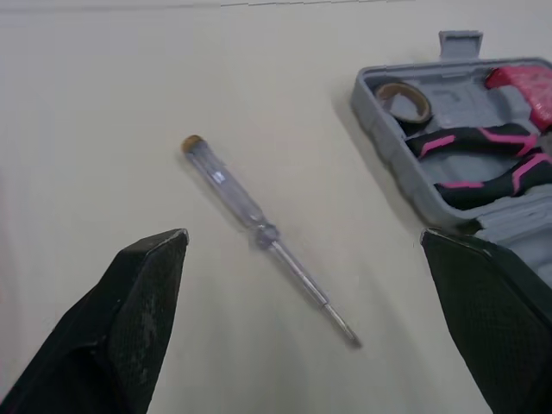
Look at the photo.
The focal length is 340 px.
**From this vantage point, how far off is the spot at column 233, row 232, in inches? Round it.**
7

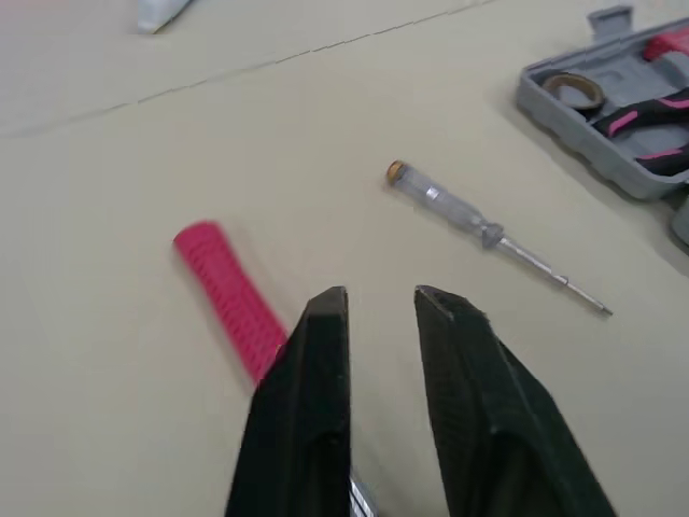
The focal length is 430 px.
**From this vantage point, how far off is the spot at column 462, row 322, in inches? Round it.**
3

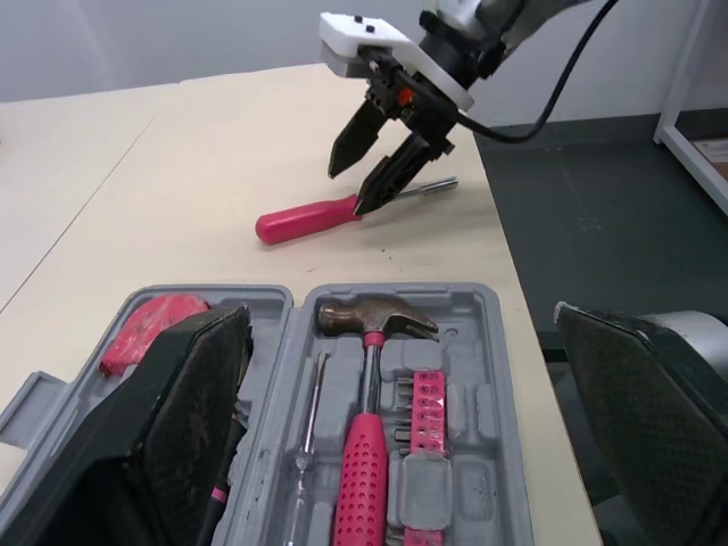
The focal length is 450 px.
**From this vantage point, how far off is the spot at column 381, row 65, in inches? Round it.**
10

